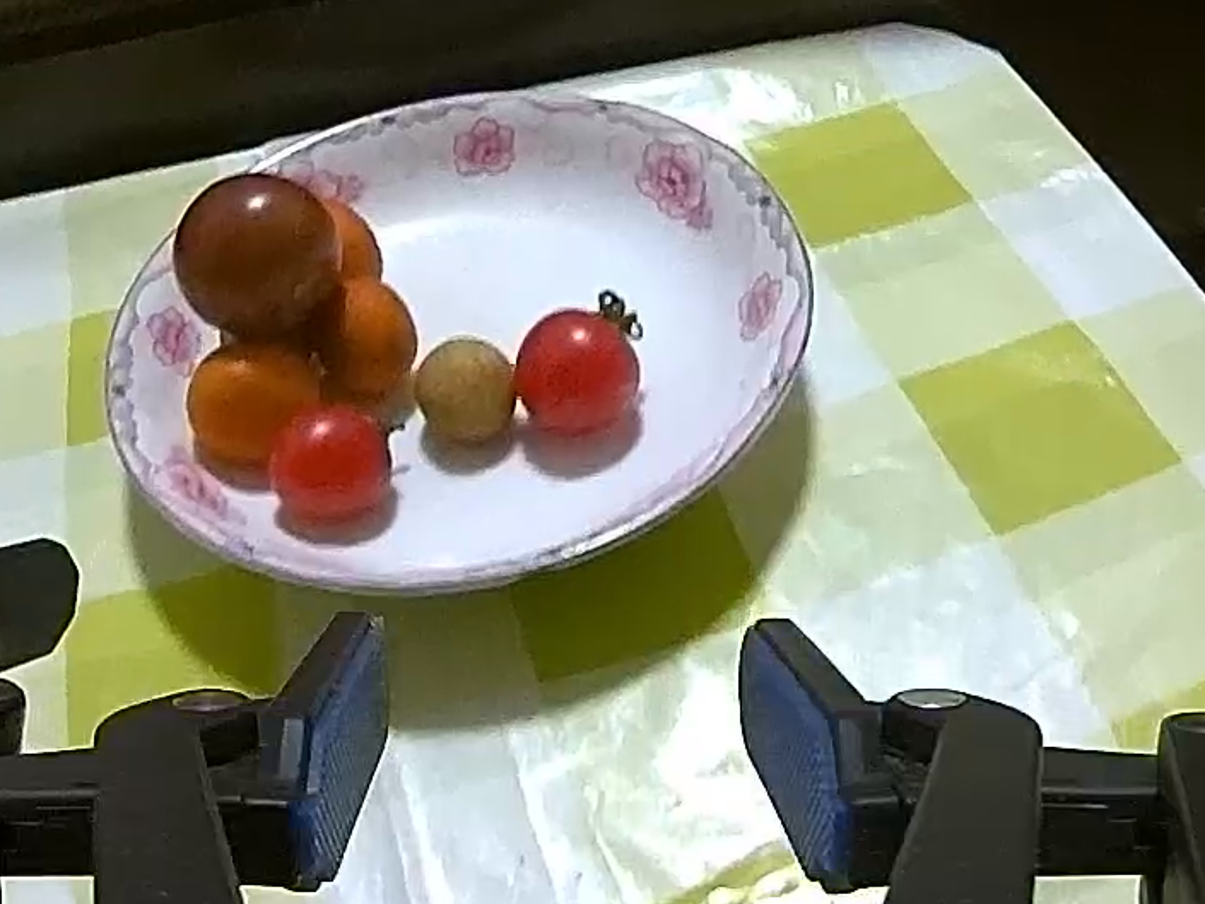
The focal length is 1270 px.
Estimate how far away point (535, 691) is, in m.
0.268
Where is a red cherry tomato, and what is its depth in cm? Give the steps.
Location: (576, 371)
Edge pixels: (576, 310), (576, 434)
Size in the image = 434 - 310 = 124 px
Actual size ≈ 3.0 cm
Depth = focal length · actual size / size in the image = 1270 · 3.0 / 124 = 30.7 cm
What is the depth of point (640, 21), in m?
0.420
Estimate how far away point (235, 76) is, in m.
0.410
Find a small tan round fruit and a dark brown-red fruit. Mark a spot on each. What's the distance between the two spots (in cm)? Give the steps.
Small tan round fruit: at (462, 387), depth ≈ 30.5 cm
Dark brown-red fruit: at (253, 248), depth ≈ 29.5 cm
Offset in the image plane ≈ 6.0 cm
Depth offset = 30.5 - 29.5 = 1.0 cm
Total distance = √(offset in the image plane² + depth offset²) = √(6.0² + 1.0²) = 6.1 cm
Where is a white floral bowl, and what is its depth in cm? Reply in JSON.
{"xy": [510, 209], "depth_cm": 37.4}
